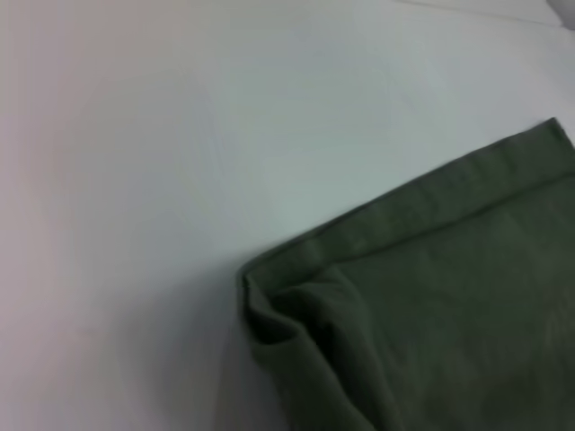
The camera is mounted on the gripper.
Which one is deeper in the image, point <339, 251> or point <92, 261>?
point <339, 251>
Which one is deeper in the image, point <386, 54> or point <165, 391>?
point <386, 54>
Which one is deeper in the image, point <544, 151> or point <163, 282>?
point <544, 151>
